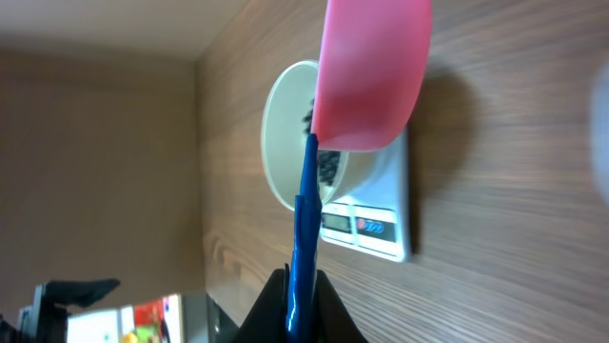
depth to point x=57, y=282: 379 millimeters
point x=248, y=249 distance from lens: 735 millimeters
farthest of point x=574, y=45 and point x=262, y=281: point x=262, y=281
